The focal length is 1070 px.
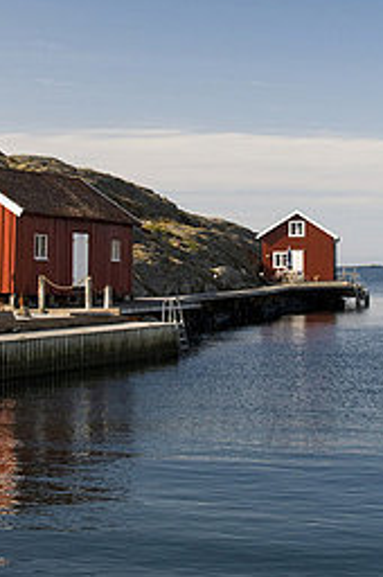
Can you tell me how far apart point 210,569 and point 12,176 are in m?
40.5

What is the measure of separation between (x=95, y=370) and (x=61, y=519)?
2463 cm

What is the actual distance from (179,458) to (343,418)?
27.0 ft

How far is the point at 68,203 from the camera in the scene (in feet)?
183

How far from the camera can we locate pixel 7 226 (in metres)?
50.5

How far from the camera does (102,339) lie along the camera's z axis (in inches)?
1713

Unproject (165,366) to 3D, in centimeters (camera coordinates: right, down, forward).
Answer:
(-110, 333, 4744)

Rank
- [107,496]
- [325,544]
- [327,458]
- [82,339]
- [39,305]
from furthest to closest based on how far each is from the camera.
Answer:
[39,305] → [82,339] → [327,458] → [107,496] → [325,544]

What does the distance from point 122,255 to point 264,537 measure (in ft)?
147

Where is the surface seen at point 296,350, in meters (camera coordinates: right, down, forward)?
(5.52, 3.23, 56.99)

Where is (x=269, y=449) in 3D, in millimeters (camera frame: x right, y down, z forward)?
(1839, 3750, 25741)

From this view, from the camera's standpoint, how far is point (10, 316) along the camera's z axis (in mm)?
41941

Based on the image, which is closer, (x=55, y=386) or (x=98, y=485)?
(x=98, y=485)

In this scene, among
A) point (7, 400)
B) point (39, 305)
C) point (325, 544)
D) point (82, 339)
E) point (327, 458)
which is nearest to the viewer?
point (325, 544)

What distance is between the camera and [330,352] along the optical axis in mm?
55333

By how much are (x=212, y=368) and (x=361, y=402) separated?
12.9m

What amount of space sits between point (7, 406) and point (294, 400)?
923cm

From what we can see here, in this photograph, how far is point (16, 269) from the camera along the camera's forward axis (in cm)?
5079

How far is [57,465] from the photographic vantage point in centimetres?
2360

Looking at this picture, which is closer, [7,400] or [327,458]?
[327,458]

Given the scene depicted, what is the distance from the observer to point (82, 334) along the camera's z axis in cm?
4200

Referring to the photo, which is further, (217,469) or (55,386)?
(55,386)

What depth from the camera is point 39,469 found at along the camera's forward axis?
75.5 ft
